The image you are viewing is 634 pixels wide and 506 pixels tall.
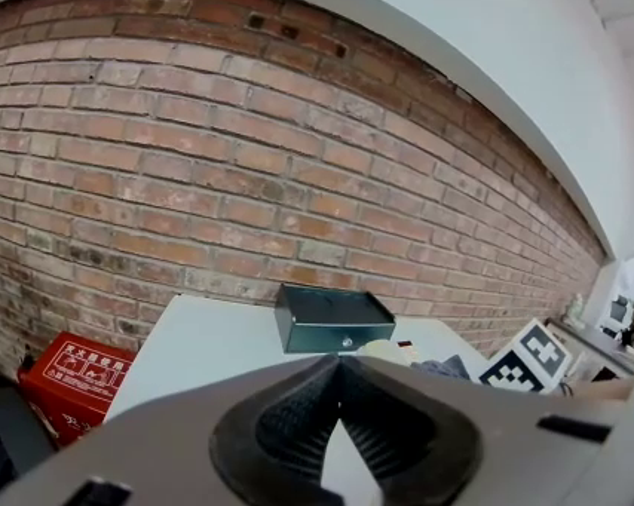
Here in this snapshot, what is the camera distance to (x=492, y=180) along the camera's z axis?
585mm

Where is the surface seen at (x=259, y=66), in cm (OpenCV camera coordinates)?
(-12.9, -38.7, 37.9)

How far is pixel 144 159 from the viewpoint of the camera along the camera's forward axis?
0.392 metres

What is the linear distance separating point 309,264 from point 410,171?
35.0 cm

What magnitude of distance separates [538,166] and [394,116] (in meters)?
0.717

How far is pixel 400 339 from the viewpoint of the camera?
552 mm

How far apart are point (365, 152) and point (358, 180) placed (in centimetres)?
6.9

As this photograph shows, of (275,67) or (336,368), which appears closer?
(336,368)

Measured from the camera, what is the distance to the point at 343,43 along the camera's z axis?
0.388 meters

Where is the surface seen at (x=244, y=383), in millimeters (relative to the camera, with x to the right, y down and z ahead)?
(-29, 51, 80)

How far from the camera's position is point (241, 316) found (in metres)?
0.489

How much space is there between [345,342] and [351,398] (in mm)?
365

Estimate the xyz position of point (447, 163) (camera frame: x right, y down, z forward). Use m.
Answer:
(0.360, -0.249, 0.535)

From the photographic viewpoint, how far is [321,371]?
0.306 feet

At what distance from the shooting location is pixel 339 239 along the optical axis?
0.538 metres

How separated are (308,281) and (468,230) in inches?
20.90

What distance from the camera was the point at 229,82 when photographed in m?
0.380

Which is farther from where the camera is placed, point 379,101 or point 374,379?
point 379,101

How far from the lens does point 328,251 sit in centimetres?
54.2

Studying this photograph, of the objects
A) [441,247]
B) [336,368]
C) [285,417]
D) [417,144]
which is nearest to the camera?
[285,417]

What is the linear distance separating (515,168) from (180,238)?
1.054m

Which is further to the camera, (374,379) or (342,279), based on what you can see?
(342,279)

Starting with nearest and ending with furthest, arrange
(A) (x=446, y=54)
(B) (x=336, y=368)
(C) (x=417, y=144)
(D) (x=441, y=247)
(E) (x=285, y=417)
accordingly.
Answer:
(E) (x=285, y=417) → (B) (x=336, y=368) → (A) (x=446, y=54) → (C) (x=417, y=144) → (D) (x=441, y=247)
